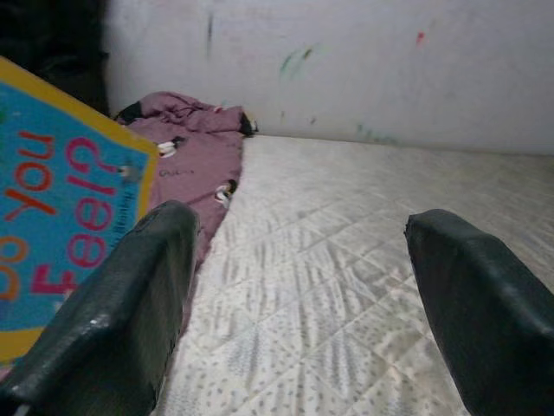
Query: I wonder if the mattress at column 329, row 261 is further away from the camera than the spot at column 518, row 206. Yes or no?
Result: No
